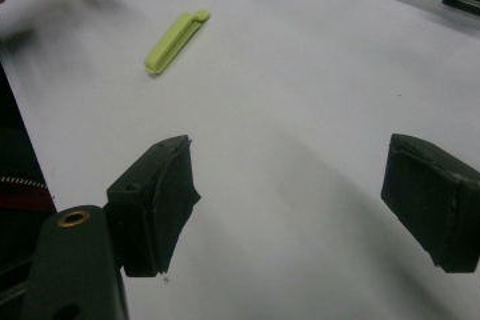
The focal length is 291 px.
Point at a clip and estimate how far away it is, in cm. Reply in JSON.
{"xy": [173, 40], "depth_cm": 21.4}
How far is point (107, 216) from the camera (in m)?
0.069
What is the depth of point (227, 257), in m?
0.138
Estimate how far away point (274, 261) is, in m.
0.131
